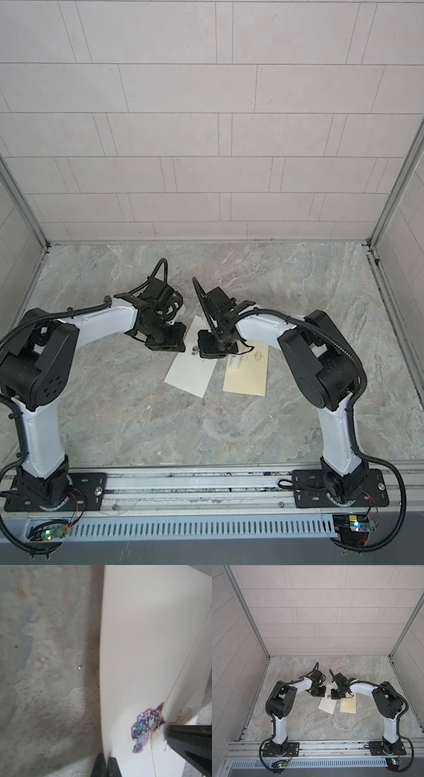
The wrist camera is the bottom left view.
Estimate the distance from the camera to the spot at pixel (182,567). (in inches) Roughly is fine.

4

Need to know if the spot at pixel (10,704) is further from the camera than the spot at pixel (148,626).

no

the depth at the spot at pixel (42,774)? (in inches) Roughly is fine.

3

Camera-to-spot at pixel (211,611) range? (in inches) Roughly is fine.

4

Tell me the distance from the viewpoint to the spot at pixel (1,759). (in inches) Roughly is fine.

3

